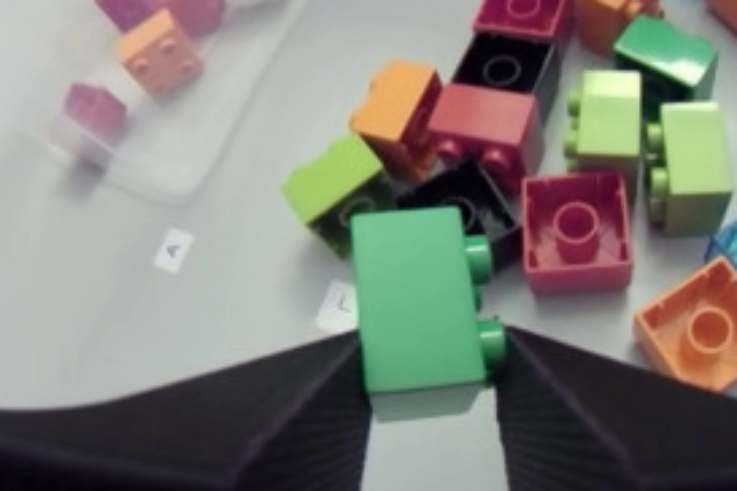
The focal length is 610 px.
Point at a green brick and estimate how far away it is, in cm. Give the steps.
Position in the image: (422, 295)
Endpoints: (419, 211), (436, 385)
Span in pixels = √((436 - 419)² + (385 - 211)²) = 175 px
Real span ≈ 3.1 cm
Distance = focal length × real span / span in pixels = 610 × 3.1 / 175 = 10.8 cm
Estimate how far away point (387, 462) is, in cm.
17.6
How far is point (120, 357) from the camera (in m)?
0.219
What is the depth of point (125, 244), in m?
0.248
